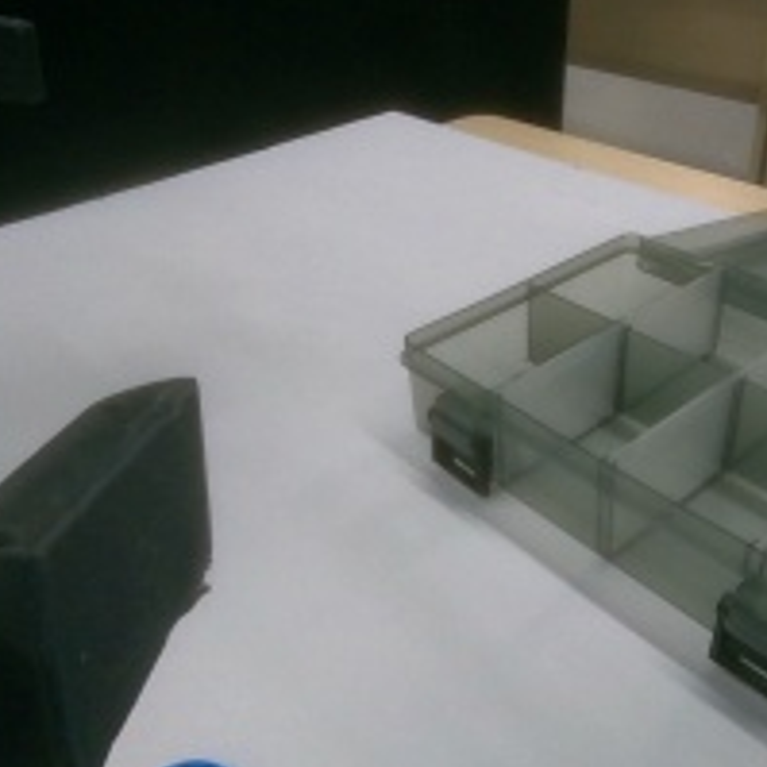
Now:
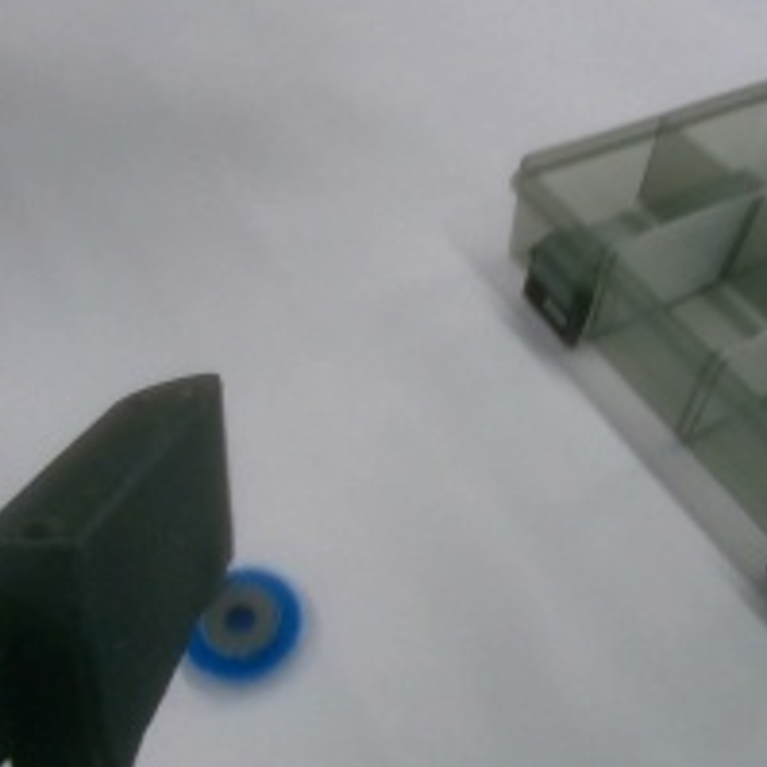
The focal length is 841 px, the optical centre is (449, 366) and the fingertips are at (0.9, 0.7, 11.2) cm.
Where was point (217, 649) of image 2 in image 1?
out of view
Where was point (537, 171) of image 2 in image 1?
[423, 346]
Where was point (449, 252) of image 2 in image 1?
[358, 437]
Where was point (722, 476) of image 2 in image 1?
[650, 581]
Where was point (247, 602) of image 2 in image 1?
out of view
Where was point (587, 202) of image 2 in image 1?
[478, 367]
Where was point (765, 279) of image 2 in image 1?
[659, 402]
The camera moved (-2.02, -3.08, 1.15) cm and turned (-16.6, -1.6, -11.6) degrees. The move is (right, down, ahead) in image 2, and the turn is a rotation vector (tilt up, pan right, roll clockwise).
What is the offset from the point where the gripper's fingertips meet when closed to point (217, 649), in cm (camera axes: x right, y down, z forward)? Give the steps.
In image 1: out of view, so can't triangulate
Depth ~ 20.2 cm
Right of the camera = (x - centre x) * depth / focal length = (217 - 449) * 20.2 / 841 = -5.6 cm
Down from the camera = (y - centre y) * depth / focal length = (649 - 366) * 20.2 / 841 = 6.8 cm
Offset = (right, down, depth) - fingertips = (-5.6, 6.8, 20.2) - (0.9, 0.7, 11.2) = (-6.5, 6.1, 9.0) cm
Between the fingers? no
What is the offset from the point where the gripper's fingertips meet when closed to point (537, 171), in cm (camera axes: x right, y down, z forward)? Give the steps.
In image 1: (423, 346)
Lens distortion: small
With the camera's turn undone = (423, 346) rotated by (16.6, 1.6, 11.6) degrees = (476, 92)
Shift in y = 92 - 171 = -79 px
Pixels from centre = 92 - 366 = -274 px
Depth = (focal length * move down - pixels from centre * move ahead) / shift = (841 * (-3.08) - (-274) * 1.15) / (-79) = (-2590.28 - (-315.1)) / (-79) = -2275.18 / (-79) = 28.8 cm
Right of the camera = (x - centre x) * depth / focal length = (537 - 449) * 28.8 / 841 = 3.0 cm
Down from the camera = (y - centre y) * depth / focal length = (171 - 366) * 28.8 / 841 = -6.7 cm
Offset = (right, down, depth) - fingertips = (3.0, -6.7, 28.8) - (0.9, 0.7, 11.2) = (2.1, -7.4, 17.6) cm
Between the fingers? no
